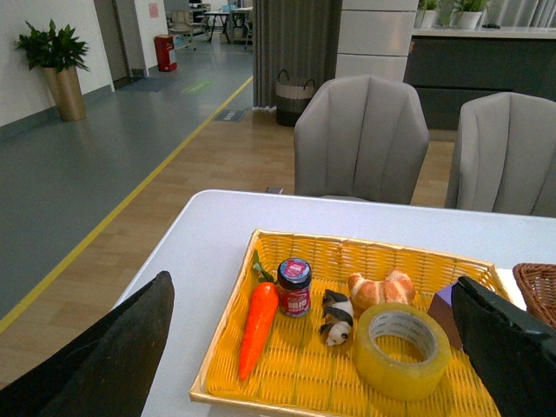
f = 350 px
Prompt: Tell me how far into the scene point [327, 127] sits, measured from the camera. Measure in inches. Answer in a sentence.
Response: The distance between the lens and point [327, 127] is 41.0 in.

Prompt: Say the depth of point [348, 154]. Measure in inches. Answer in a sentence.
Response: The distance from the camera to point [348, 154] is 41.8 in.

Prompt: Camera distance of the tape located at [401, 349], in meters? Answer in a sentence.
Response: Along the camera's viewing axis, the tape located at [401, 349] is 0.465 m out.

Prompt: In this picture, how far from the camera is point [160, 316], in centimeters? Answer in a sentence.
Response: The z-distance from the camera to point [160, 316] is 9.0 cm.

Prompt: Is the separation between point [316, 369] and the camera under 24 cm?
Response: no

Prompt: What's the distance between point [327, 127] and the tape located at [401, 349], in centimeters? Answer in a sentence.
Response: In the real scene, point [327, 127] and the tape located at [401, 349] are separated by 72.7 cm, point to point.

